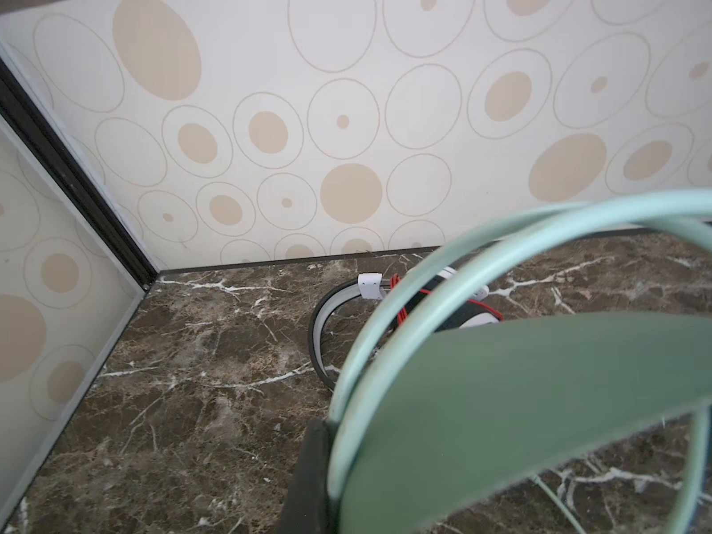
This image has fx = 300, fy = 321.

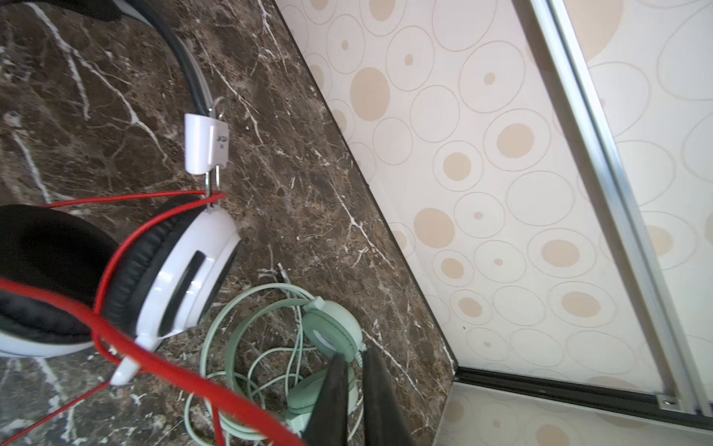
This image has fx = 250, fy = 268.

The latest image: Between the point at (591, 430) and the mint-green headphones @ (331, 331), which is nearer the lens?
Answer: Comparing the mint-green headphones @ (331, 331) with the point at (591, 430), the nearer to the camera is the mint-green headphones @ (331, 331).
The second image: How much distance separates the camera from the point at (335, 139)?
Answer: The distance between the lens and the point at (335, 139) is 0.597 metres.
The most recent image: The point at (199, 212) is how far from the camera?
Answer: The point at (199, 212) sits 0.172 metres from the camera.
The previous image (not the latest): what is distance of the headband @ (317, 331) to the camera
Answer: The headband @ (317, 331) has a depth from the camera of 0.413 metres.
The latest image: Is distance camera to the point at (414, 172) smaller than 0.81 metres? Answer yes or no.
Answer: yes
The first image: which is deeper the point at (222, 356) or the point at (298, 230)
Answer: Measured from the camera, the farther of the point at (222, 356) and the point at (298, 230) is the point at (298, 230).
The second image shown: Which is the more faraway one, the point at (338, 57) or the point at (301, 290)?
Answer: Out of the point at (338, 57) and the point at (301, 290), the one further from the camera is the point at (338, 57).
